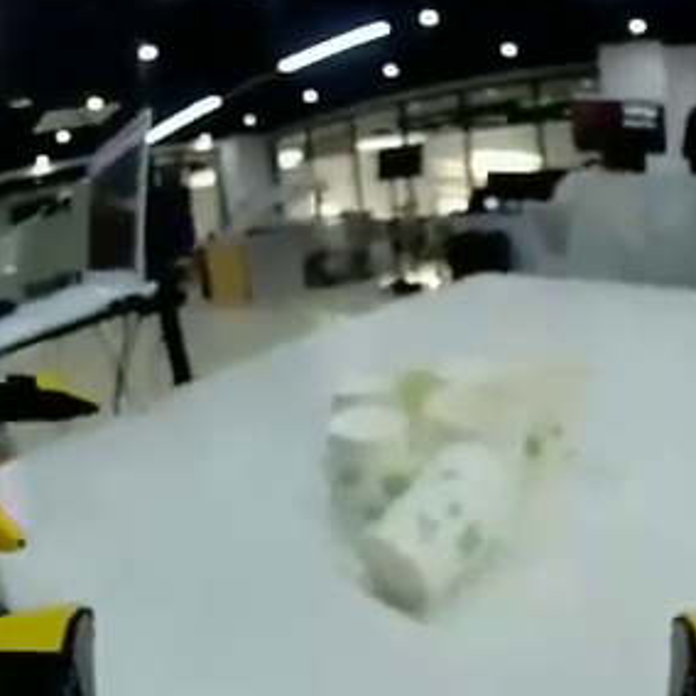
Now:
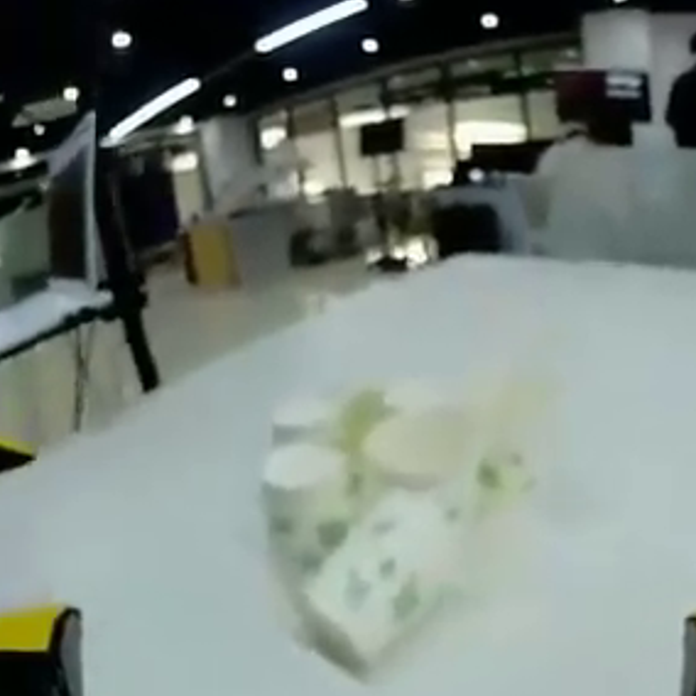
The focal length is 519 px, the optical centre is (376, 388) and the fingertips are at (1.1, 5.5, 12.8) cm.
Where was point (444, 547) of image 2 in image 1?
[501, 499]
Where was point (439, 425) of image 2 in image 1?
[491, 394]
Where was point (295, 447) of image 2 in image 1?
[358, 409]
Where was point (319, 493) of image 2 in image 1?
[385, 447]
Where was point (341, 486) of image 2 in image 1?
[404, 444]
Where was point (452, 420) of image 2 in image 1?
[501, 391]
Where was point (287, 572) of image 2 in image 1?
[349, 522]
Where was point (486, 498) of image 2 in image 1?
[530, 467]
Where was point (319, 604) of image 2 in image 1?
[389, 540]
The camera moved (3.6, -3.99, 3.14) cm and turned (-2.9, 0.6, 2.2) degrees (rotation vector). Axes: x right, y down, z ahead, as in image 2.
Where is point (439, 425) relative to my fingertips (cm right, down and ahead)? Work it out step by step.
In image 1: (491, 394)
Lens distortion: small
Without the rotation = (491, 394) rotated by (2.9, -0.6, -2.2) degrees = (485, 363)
Shift in y = 363 − 425 = -62 px
Pixels from centre = 363 − 388 = -25 px
Depth = (focal length × move down − pixels from centre × move ahead) / shift = (519 × (-3.99) − (-25) × 3.14) / (-62) = (-2070.81 − (-78.5)) / (-62) = -1992.31 / (-62) = 32.1 cm
Right of the camera = (x − centre x) × depth / focal length = (439 − 376) × 32.1 / 519 = 3.9 cm
Down from the camera = (y − centre y) × depth / focal length = (425 − 388) × 32.1 / 519 = 2.3 cm
Offset = (right, down, depth) − fingertips = (3.9, 2.3, 32.1) − (1.1, 5.5, 12.8) = (2.8, -3.2, 19.3) cm
Between the fingers? no
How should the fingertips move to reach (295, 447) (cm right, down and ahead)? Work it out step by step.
In image 1: (358, 409)
Lens distortion: small
Without the rotation = (358, 409) rotated by (2.9, -0.6, -2.2) degrees = (353, 384)
Shift in y = 384 − 447 = -63 px
Pixels from centre = 384 − 388 = -4 px
Depth = (focal length × move down − pixels from centre × move ahead) / shift = (519 × (-3.99) − (-4) × 3.14) / (-63) = (-2070.81 − (-12.56)) / (-63) = -2058.25 / (-63) = 32.7 cm
Right of the camera = (x − centre x) × depth / focal length = (295 − 376) × 32.7 / 519 = -5.1 cm
Down from the camera = (y − centre y) × depth / focal length = (447 − 388) × 32.7 / 519 = 3.7 cm
Offset = (right, down, depth) − fingertips = (-5.1, 3.7, 32.7) − (1.1, 5.5, 12.8) = (-6.2, -1.8, 19.9) cm
Between the fingers? no
